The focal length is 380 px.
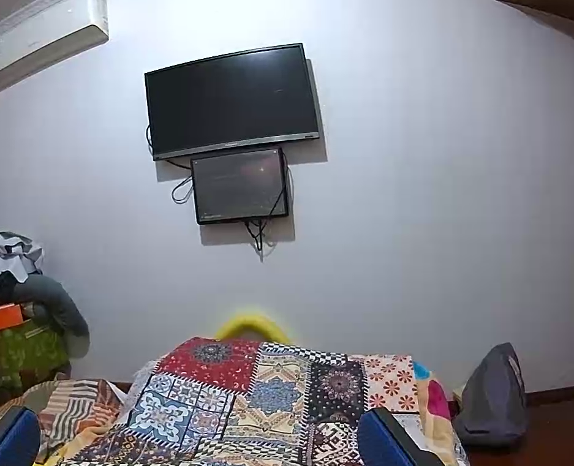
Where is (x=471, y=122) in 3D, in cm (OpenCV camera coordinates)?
(84.5, -52.0, 151.3)

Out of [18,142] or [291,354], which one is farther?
[18,142]

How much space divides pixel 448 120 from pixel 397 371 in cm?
114.8

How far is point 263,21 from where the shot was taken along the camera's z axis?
1570mm

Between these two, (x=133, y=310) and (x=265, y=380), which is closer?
(x=265, y=380)

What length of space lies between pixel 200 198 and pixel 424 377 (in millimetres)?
1111

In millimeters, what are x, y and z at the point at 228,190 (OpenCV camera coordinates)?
(-236, -175, 1544)

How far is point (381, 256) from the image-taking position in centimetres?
158.1

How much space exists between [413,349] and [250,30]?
5.218 feet

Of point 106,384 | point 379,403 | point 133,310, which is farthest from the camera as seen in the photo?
point 133,310

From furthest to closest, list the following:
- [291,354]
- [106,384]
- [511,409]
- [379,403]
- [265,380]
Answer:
[511,409] → [106,384] → [291,354] → [265,380] → [379,403]

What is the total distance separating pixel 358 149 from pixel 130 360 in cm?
147.9

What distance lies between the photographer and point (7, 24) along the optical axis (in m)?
1.599

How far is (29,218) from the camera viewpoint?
1.713 metres

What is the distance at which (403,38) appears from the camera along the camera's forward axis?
4.984ft

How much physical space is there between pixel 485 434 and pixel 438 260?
0.742m

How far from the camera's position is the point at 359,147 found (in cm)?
156.5

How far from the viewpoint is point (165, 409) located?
725 mm

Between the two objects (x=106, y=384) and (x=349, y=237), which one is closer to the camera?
(x=106, y=384)

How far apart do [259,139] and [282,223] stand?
36.3 cm

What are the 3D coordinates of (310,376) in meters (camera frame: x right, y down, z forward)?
(0.065, 0.342, 0.871)

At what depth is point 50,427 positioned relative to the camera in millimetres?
871

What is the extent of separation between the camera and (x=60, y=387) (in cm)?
107.0
